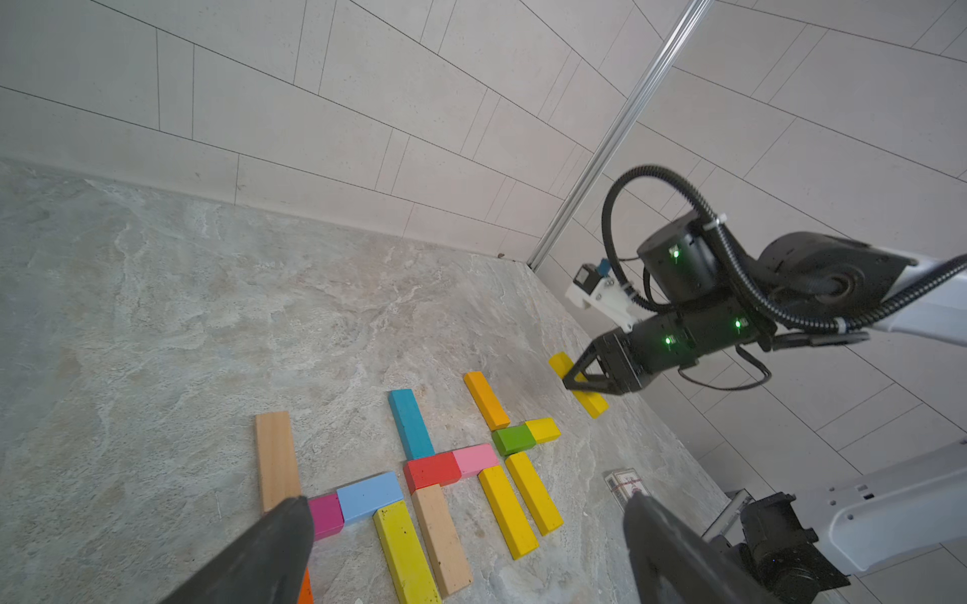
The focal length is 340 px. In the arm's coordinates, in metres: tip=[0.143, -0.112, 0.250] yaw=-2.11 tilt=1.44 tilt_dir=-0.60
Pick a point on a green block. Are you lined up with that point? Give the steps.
Green block: pixel (511, 439)
Where the gripper would land if lowered straight down: below the image
Error right in the image ≈ 0.185 m
Error up in the image ≈ 0.240 m
Image right, in the arm's axes = (cos(yaw), sin(yaw)) = (cos(-2.11), sin(-2.11)) = (-0.513, -0.858)
Image up, in the arm's axes = (-sin(yaw), cos(yaw)) = (0.858, -0.513)
Move = error right × image right + error up × image up = 0.185 × (-0.513, -0.858) + 0.240 × (0.858, -0.513) = (0.111, -0.282) m
New position = tip + move = (0.143, -0.112) + (0.111, -0.282) = (0.254, -0.394) m
Length of the move = √(0.111² + (-0.282)²) = 0.303 m
Lined up (within 0.02 m)? 0.303 ≥ 0.02, so no
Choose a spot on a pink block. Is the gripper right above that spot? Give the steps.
Pink block: pixel (324, 506)
Where the gripper would land if lowered straight down: below the image
Error right in the image ≈ -0.024 m
Error up in the image ≈ 0.106 m
Image right, in the arm's axes = (cos(yaw), sin(yaw)) = (cos(-2.11), sin(-2.11)) = (-0.513, -0.858)
Image up, in the arm's axes = (-sin(yaw), cos(yaw)) = (0.858, -0.513)
Move = error right × image right + error up × image up = -0.024 × (-0.513, -0.858) + 0.106 × (0.858, -0.513) = (0.103, -0.034) m
New position = tip + move = (0.143, -0.112) + (0.103, -0.034) = (0.246, -0.146) m
Length of the move = √(0.103² + (-0.034)²) = 0.108 m
Lined up (within 0.02 m)? 0.108 ≥ 0.02, so no
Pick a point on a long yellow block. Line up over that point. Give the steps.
Long yellow block: pixel (539, 500)
Where the gripper would land if lowered straight down: below the image
Error right in the image ≈ 0.217 m
Error up in the image ≈ 0.171 m
Image right, in the arm's axes = (cos(yaw), sin(yaw)) = (cos(-2.11), sin(-2.11)) = (-0.513, -0.858)
Image up, in the arm's axes = (-sin(yaw), cos(yaw)) = (0.858, -0.513)
Move = error right × image right + error up × image up = 0.217 × (-0.513, -0.858) + 0.171 × (0.858, -0.513) = (0.035, -0.274) m
New position = tip + move = (0.143, -0.112) + (0.035, -0.274) = (0.178, -0.386) m
Length of the move = √(0.035² + (-0.274)²) = 0.276 m
Lined up already (within 0.02 m)? 0.276 ≥ 0.02, so no
